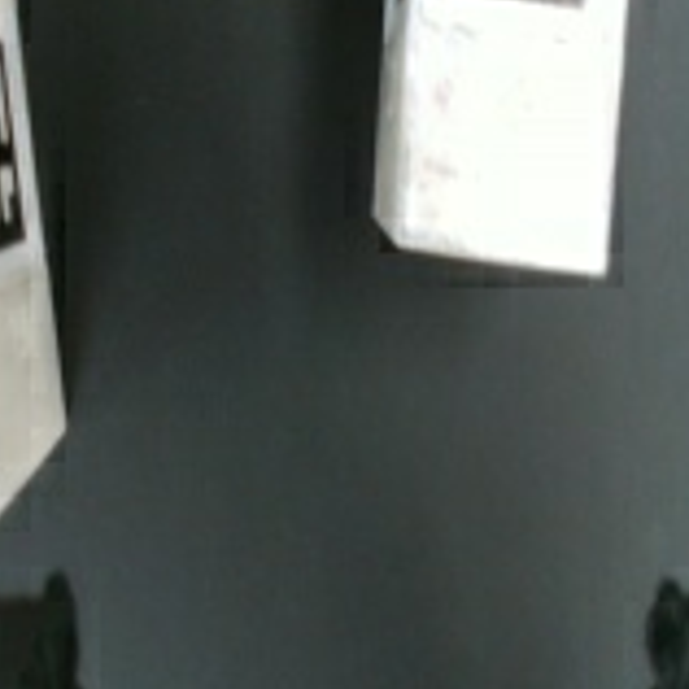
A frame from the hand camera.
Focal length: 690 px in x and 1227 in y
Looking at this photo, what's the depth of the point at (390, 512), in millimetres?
132
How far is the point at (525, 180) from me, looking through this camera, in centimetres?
10
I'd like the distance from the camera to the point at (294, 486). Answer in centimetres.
13
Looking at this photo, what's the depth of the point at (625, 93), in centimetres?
13
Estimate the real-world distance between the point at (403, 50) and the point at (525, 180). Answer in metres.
0.02
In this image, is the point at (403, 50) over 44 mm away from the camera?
yes
